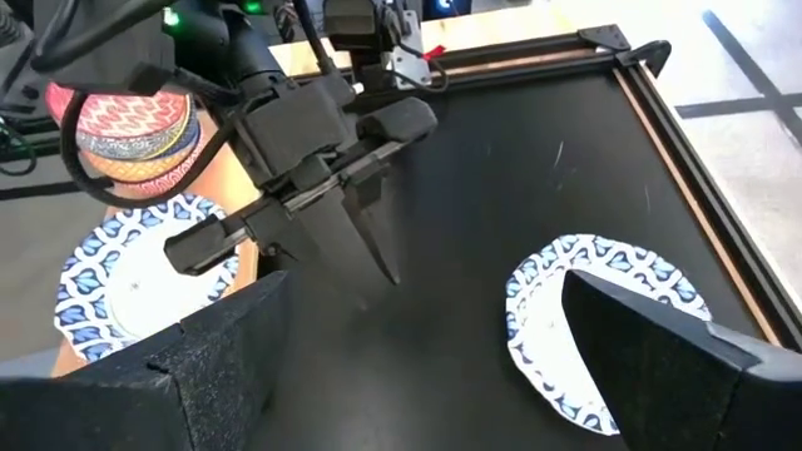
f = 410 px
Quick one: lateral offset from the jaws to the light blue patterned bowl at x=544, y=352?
131 millimeters to the right
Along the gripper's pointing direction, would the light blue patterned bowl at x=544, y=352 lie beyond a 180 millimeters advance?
yes
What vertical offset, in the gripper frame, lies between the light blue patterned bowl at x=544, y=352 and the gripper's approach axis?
201 millimeters down
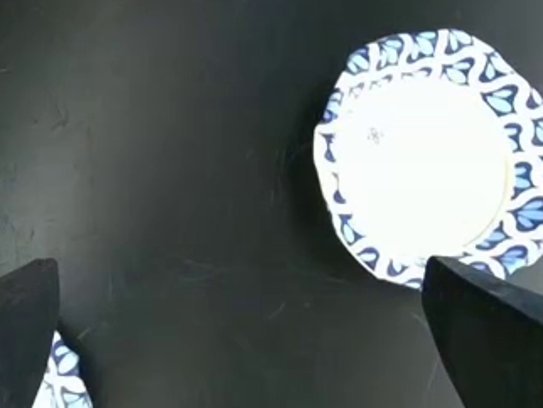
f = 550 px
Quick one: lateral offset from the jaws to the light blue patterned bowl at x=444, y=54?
160 millimeters to the right
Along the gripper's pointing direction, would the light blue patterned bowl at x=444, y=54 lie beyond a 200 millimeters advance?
yes
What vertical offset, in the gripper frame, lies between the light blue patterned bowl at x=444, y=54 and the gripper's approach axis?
13 millimeters up
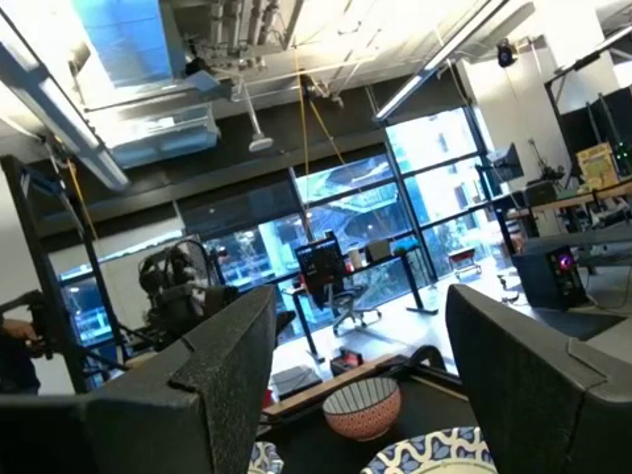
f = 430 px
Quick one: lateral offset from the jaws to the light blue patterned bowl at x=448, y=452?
114 millimeters to the right
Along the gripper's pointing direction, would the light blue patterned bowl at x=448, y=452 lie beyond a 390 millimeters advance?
no
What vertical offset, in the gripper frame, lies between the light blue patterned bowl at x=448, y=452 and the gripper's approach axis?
320 millimeters down
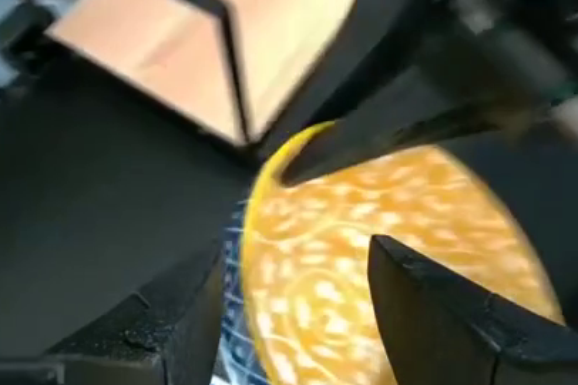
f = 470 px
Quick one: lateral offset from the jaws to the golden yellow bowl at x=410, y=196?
47 millimeters to the right
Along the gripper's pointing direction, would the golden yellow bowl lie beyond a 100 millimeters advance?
no
